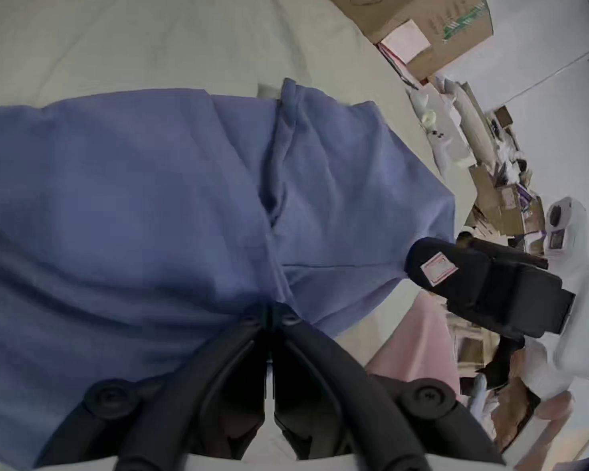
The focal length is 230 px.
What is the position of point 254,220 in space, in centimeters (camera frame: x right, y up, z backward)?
(-2.0, 0.8, -11.2)

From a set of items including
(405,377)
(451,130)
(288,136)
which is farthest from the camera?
(451,130)

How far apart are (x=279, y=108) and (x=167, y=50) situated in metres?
0.102

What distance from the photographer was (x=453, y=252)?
12.5cm

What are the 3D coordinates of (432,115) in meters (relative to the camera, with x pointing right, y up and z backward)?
(0.346, 0.277, -0.439)

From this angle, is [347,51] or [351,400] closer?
[351,400]

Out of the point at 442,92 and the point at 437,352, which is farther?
the point at 442,92

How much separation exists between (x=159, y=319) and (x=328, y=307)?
9.4 centimetres

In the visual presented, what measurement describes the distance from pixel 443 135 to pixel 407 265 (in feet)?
1.553

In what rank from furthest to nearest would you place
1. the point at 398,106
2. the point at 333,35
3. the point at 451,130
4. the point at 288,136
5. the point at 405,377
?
the point at 451,130 → the point at 398,106 → the point at 333,35 → the point at 405,377 → the point at 288,136

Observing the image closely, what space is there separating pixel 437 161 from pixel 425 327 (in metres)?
0.381

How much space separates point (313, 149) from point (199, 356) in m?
0.135

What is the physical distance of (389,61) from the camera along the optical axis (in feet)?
1.704

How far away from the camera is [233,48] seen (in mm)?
152

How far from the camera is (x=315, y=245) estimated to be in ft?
0.458

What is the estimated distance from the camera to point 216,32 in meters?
0.145

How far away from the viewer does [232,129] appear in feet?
0.394

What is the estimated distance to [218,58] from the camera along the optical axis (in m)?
0.140

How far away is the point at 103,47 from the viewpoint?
82mm

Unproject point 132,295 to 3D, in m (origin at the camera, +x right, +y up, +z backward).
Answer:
(-0.071, -0.029, -0.082)

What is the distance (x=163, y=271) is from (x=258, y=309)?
0.151 feet

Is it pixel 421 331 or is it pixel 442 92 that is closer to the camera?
pixel 421 331

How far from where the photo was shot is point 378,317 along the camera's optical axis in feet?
0.604
